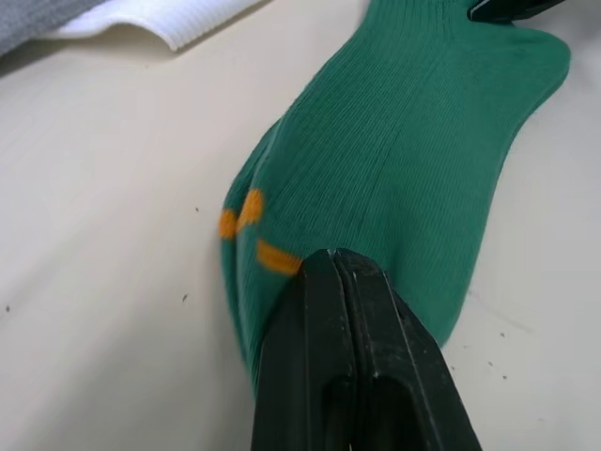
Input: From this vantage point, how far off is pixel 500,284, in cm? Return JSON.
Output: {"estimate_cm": 10.9}
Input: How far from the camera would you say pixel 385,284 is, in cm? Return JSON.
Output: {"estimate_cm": 7.2}
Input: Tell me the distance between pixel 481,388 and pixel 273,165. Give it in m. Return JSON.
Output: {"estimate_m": 0.079}
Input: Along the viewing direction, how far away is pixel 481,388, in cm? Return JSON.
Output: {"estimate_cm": 9.4}
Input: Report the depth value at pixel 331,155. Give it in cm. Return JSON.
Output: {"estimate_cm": 11.1}
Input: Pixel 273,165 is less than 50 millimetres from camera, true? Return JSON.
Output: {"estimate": false}
